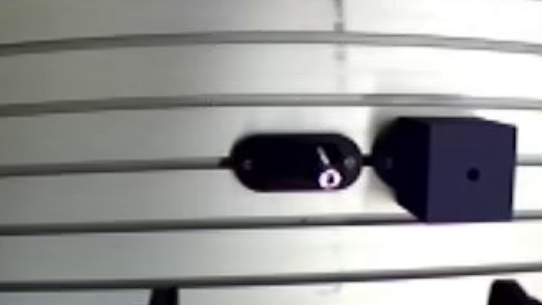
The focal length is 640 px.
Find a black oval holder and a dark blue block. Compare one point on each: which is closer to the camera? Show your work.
Black oval holder: at (275, 164), depth ≈ 49.3 cm
Dark blue block: at (450, 169), depth ≈ 44.7 cm
Comparison: 44.7 < 49.3
Closer to the camera: dark blue block
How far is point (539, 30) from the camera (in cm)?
49.2
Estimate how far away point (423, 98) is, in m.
0.509
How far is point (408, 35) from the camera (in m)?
0.494
